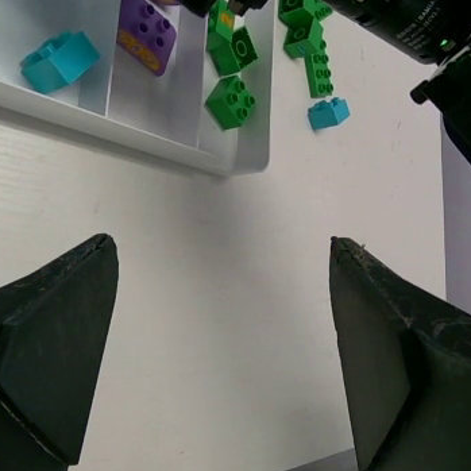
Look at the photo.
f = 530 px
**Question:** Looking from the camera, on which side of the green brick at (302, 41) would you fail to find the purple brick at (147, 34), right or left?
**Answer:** right

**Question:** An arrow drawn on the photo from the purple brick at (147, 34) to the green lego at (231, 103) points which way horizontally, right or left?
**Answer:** right

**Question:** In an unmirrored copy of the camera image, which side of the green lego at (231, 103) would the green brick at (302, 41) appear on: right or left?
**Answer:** right

